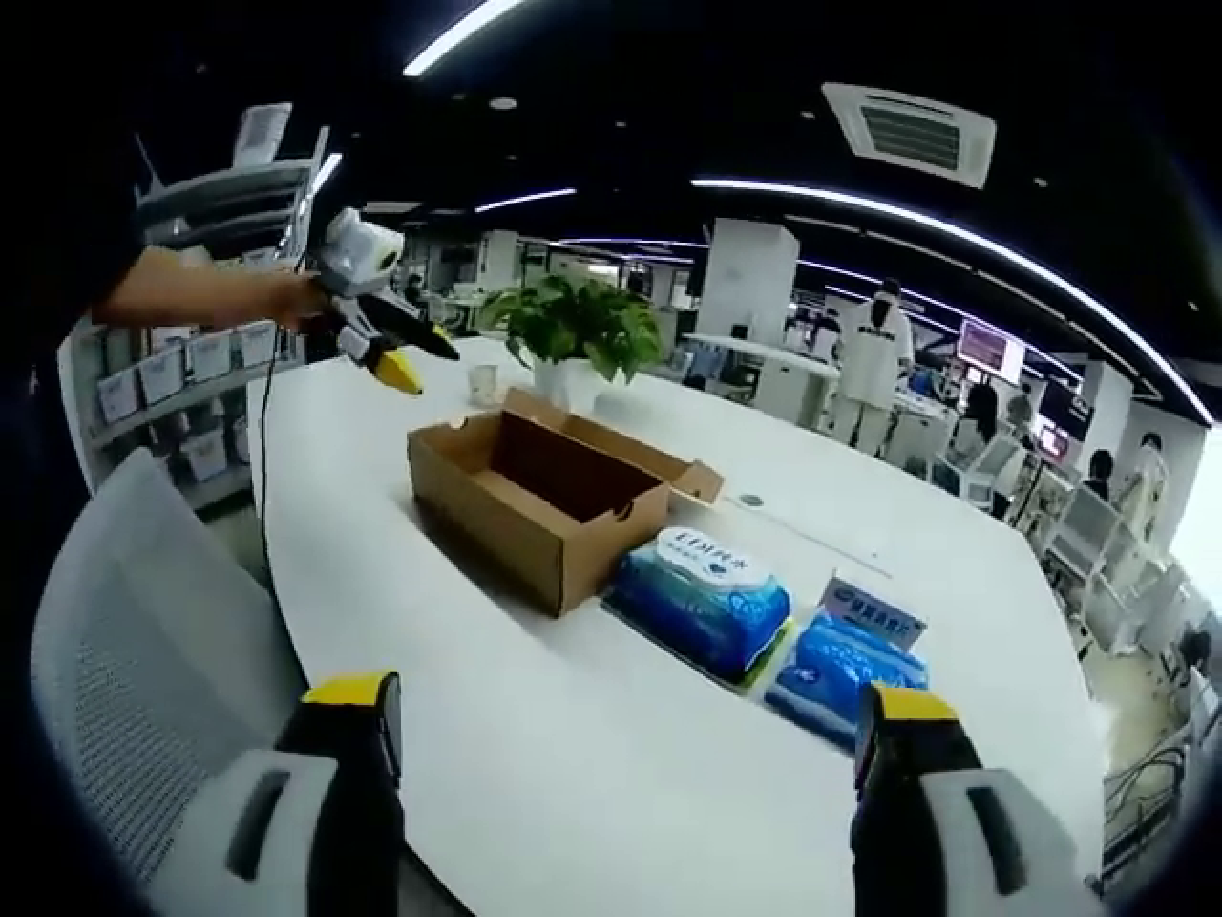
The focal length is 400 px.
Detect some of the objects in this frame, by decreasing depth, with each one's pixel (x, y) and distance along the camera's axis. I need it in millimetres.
- white cup: [482, 381], 829 mm
- green potted plant: [575, 341], 732 mm
- brown cardboard box: [554, 509], 506 mm
- brown cardboard box: [697, 480], 459 mm
- small white sign: [692, 551], 354 mm
- small white sign: [886, 621], 322 mm
- blue wet wipes pack: [711, 604], 309 mm
- blue wet wipes pack: [823, 675], 262 mm

